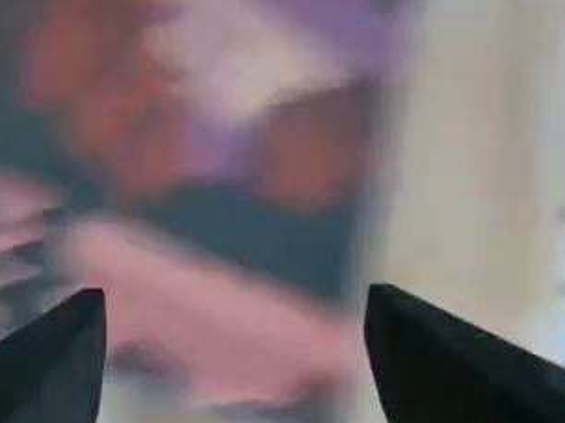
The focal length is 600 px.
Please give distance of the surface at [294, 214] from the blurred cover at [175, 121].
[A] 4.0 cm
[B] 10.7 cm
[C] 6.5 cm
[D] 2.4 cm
C
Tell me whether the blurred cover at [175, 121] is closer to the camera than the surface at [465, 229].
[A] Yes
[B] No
A
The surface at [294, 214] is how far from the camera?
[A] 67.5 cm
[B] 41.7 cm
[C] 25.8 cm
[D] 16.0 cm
C
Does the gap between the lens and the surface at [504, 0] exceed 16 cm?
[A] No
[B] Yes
B
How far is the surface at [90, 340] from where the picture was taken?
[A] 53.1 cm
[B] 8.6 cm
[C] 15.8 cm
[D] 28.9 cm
B
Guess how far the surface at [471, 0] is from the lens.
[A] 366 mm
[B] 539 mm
A
